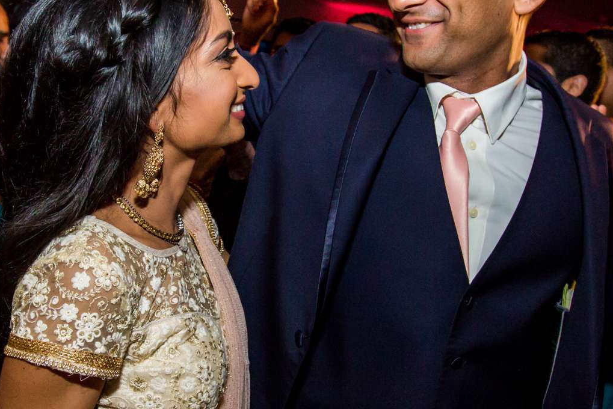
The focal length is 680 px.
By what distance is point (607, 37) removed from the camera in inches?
140

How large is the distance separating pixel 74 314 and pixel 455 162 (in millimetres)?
855

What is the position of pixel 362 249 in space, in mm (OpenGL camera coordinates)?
(108, -92, -1403)

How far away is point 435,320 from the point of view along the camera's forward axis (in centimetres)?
136

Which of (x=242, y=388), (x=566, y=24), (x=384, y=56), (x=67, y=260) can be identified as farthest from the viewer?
(x=566, y=24)

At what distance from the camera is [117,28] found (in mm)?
1081

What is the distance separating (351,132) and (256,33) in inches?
65.8

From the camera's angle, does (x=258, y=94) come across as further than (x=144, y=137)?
Yes

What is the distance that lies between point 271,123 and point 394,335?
0.49 m

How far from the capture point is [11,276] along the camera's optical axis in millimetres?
1019

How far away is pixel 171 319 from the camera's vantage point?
3.59 feet

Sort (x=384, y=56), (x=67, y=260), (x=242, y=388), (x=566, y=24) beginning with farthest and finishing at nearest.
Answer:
1. (x=566, y=24)
2. (x=384, y=56)
3. (x=242, y=388)
4. (x=67, y=260)

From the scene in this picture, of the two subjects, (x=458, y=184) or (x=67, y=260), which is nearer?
(x=67, y=260)

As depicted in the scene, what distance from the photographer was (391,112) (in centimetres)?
141

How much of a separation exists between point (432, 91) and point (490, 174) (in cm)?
22

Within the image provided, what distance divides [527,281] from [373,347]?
13.6 inches

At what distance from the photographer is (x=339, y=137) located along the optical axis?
1.36 m

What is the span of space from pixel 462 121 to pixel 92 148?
2.59 ft

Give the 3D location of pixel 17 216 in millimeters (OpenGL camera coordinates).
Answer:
(-475, -20, -1058)

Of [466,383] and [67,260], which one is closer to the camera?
[67,260]

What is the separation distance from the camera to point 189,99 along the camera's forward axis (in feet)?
3.73

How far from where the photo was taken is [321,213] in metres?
1.32

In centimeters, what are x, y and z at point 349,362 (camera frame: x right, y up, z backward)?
(8, -32, -139)
